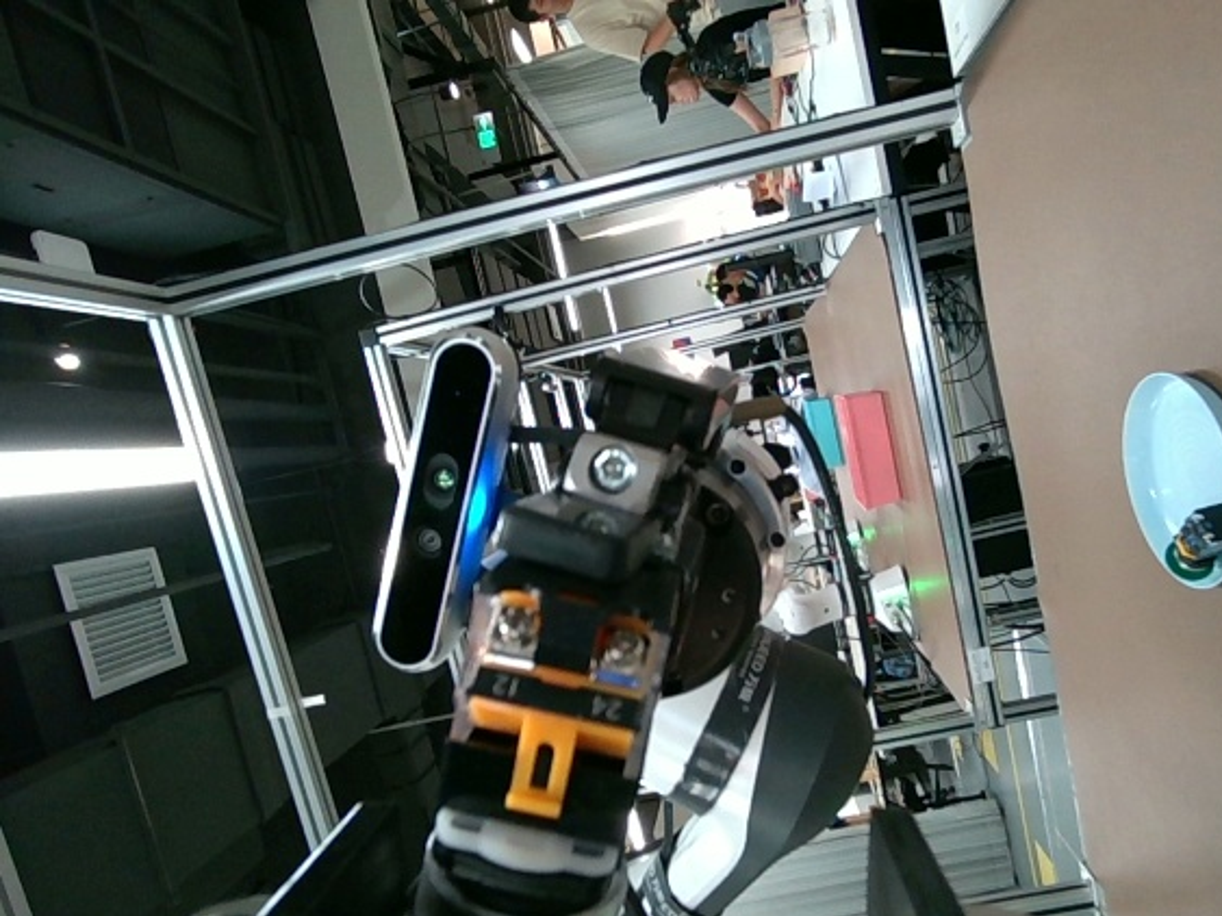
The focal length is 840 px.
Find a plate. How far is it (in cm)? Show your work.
Pixel: (1188, 461)
Edge pixels: (1170, 375), (1213, 587)
Size in pixels = sqrt((1213 - 1170)**2 + (587 - 375)**2) = 216 px
Physical size ~ 17.6 cm
Depth = focal length * physical size / size in pixels = 840 * 17.6 / 216 = 68.4 cm
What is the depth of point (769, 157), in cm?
117.5
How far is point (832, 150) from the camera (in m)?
1.170
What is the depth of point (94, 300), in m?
1.086
